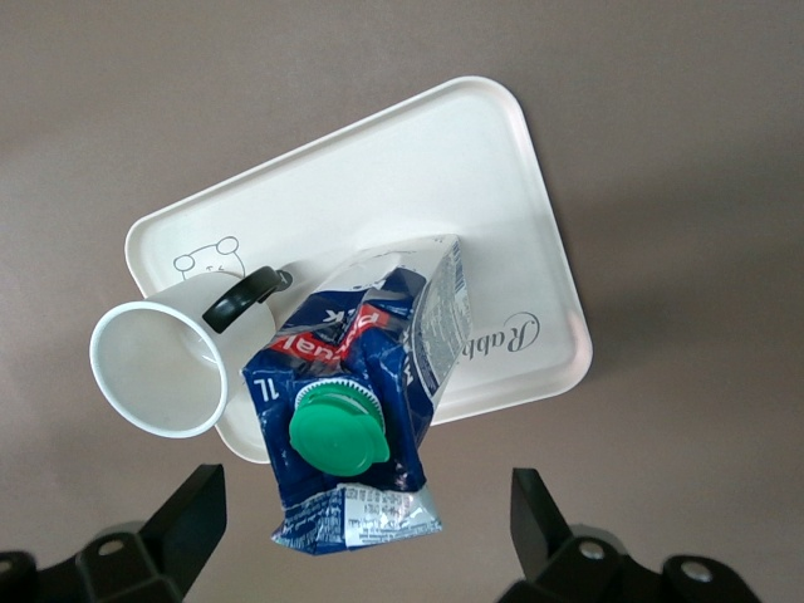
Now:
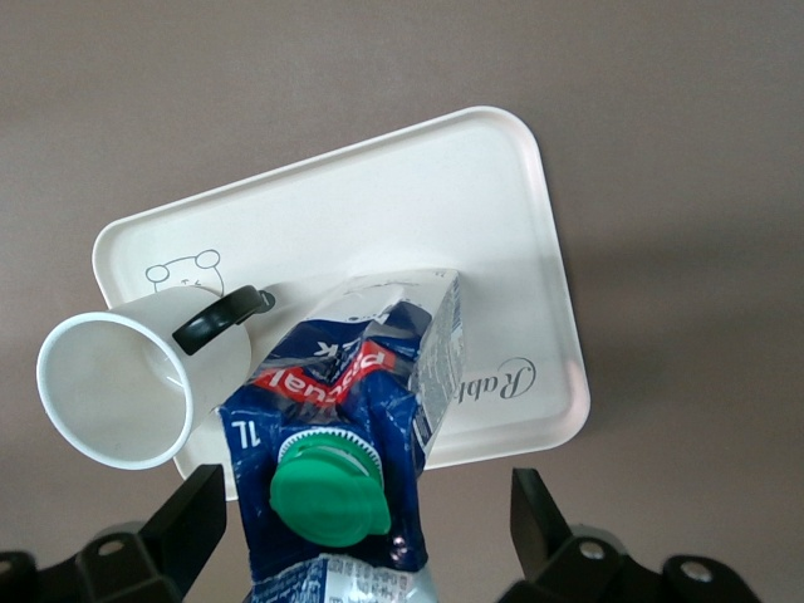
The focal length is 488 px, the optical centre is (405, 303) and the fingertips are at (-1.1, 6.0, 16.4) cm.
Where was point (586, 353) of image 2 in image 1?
[585, 303]
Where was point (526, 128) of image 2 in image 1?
[509, 93]
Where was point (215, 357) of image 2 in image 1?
[242, 333]
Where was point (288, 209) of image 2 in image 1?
[295, 192]
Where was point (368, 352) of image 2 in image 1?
[364, 313]
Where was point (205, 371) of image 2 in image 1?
[234, 346]
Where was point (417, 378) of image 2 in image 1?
[421, 337]
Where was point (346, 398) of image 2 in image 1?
[348, 354]
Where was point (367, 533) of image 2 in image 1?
[371, 462]
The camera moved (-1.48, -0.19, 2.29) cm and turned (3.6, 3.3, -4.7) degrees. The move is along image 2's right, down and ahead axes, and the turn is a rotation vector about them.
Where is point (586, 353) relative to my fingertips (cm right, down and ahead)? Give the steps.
Match in image 1: (585, 303)
Lens distortion: small
Corrected for the turn = (585, 303) rotated by (-3.6, -3.3, 4.7) degrees = (552, 347)
Disparity in x = 552 - 586 = -34 px
Pixels from centre = 552 - 405 = 147 px
Depth = (focal length · move right - pixels from centre · move ahead) / disparity = (488 · (-1.48) - 147 · 2.29) / (-34) = (-722.24 - 336.63) / (-34) = -1058.87 / (-34) = 31.1 cm
Right of the camera = (x - centre x) · depth / focal length = (586 - 405) · 31.1 / 488 = 11.5 cm
Down from the camera = (y - centre y) · depth / focal length = (353 - 303) · 31.1 / 488 = 3.2 cm
Offset = (right, down, depth) - fingertips = (11.5, 3.2, 31.1) - (-1.1, 6.0, 16.4) = (12.6, -2.8, 14.7) cm
Would closing now pinch that exact spot? no
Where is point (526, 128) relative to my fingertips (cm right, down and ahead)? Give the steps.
Match in image 1: (509, 93)
Lens distortion: small
Corrected for the turn = (509, 93) rotated by (-3.6, -3.3, 4.7) degrees = (493, 138)
Disparity in x = 493 - 526 = -33 px
Pixels from centre = 493 - 405 = 88 px
Depth = (focal length · move right - pixels from centre · move ahead) / disparity = (488 · (-1.48) - 88 · 2.29) / (-33) = (-722.24 - 201.52) / (-33) = -923.76 / (-33) = 28.0 cm
Right of the camera = (x - centre x) · depth / focal length = (526 - 405) · 28.0 / 488 = 6.9 cm
Down from the camera = (y - centre y) · depth / focal length = (128 - 303) · 28.0 / 488 = -10.0 cm
Offset = (right, down, depth) - fingertips = (6.9, -10.0, 28.0) - (-1.1, 6.0, 16.4) = (8.0, -16.0, 11.6) cm
Would closing now pinch that exact spot? no
